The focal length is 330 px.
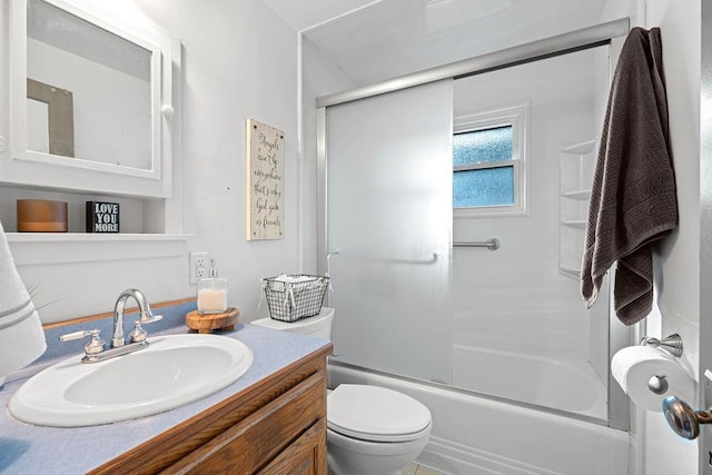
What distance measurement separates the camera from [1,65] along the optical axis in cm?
86

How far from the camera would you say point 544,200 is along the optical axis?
223 cm

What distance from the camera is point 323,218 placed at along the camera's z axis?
2.09 m

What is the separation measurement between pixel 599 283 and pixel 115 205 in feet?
5.13

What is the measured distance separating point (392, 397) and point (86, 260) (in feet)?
4.05

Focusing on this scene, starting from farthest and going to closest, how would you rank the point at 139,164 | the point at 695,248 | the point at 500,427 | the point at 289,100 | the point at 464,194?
the point at 464,194 → the point at 289,100 → the point at 500,427 → the point at 139,164 → the point at 695,248

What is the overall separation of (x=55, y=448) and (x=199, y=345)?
0.45 meters

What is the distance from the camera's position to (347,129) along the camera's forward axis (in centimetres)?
201

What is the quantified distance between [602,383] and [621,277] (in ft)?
3.63

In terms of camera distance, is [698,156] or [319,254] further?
[319,254]

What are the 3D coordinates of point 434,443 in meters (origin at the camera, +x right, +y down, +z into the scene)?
(0.38, 1.01, 1.62)

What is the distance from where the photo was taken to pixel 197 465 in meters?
0.62

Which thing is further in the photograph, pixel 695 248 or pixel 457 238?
pixel 457 238

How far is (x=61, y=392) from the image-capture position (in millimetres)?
694

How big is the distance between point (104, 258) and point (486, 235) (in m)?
2.23

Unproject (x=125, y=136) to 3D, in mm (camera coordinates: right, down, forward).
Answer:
(-775, -340, 1111)

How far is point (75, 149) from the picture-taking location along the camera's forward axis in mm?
981

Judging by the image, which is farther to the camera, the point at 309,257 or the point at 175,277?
the point at 309,257

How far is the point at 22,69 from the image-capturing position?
0.88 meters

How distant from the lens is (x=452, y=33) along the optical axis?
1.96 metres

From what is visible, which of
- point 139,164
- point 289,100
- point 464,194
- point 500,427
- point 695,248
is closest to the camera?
point 695,248

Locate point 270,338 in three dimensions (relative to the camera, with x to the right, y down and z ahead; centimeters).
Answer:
(-28, 33, 109)

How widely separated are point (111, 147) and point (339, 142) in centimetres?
123
